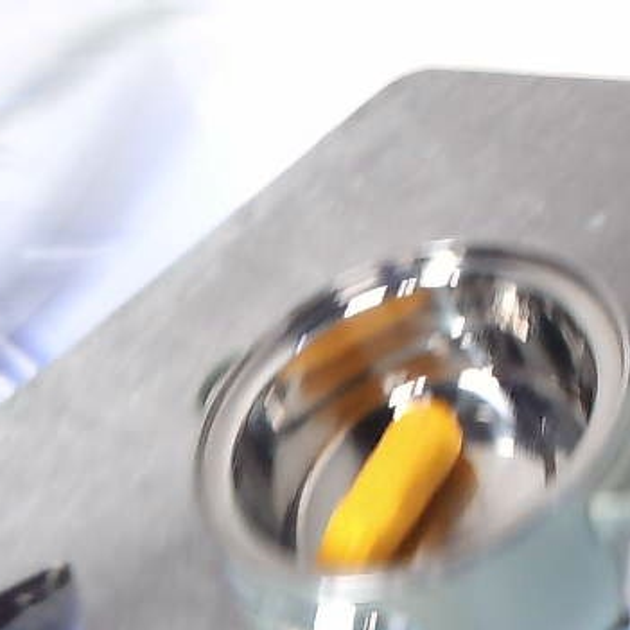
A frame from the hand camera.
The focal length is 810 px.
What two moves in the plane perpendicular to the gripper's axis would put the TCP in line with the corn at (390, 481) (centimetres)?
To line the gripper up with the corn at (390, 481) in its own frame, it should move 1.8 cm right and 11.9 cm down.
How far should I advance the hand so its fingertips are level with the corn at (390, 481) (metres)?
I'd say 0.294 m.
